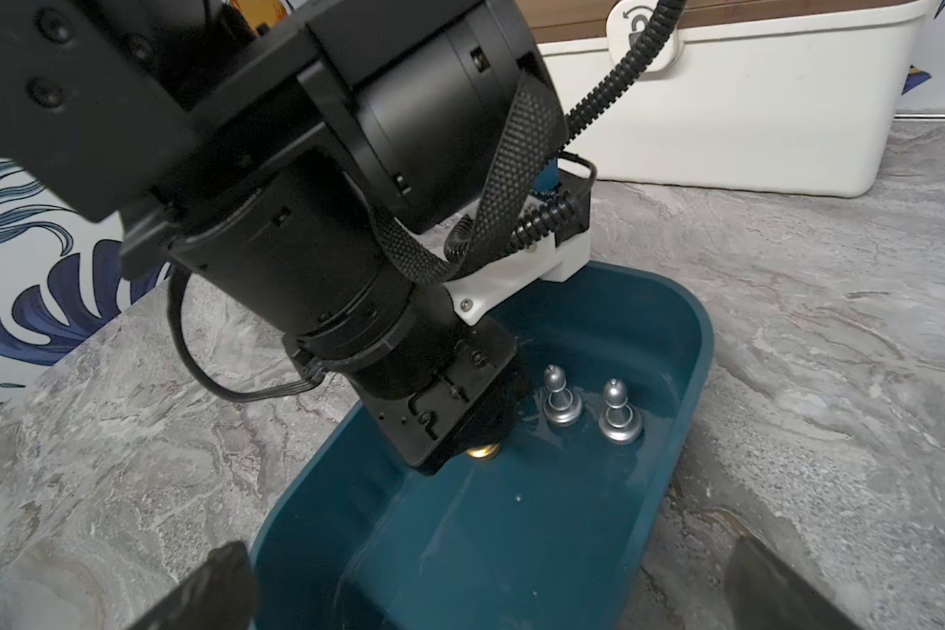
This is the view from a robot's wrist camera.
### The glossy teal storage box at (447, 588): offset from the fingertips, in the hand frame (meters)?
0.027 m left, 0.153 m down and 0.098 m forward in the gripper frame.

